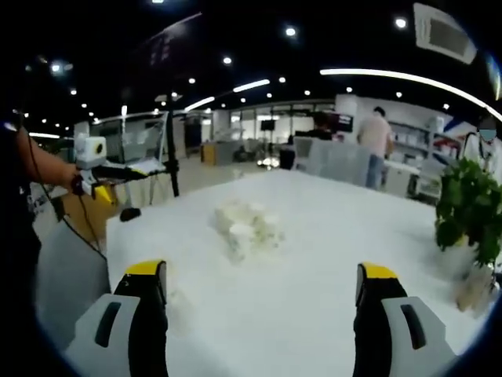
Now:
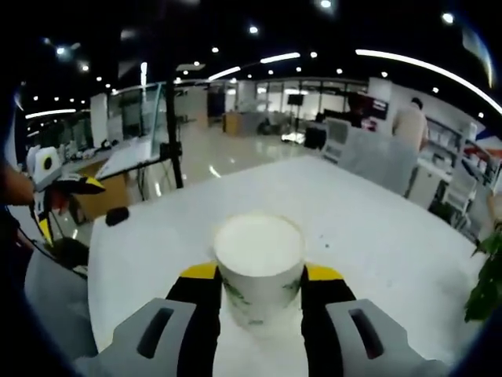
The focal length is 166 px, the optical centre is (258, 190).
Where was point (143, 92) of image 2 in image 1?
[122, 123]
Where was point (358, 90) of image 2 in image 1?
[326, 109]
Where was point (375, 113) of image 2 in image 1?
[341, 127]
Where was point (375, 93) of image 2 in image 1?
[341, 109]
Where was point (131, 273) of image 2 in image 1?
[151, 245]
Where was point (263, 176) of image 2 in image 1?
[244, 184]
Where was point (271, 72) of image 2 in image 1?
[243, 100]
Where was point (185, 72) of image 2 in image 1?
[163, 103]
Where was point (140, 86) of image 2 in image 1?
[121, 116]
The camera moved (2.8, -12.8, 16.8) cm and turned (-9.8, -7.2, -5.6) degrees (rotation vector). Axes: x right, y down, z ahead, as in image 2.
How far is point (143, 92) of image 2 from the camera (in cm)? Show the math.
In image 1: (122, 123)
Lens distortion: too large to triangulate
Estimated depth ~ 408.7 cm
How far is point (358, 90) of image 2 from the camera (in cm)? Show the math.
In image 1: (326, 109)
Lens distortion: too large to triangulate
Estimated depth ~ 376.2 cm
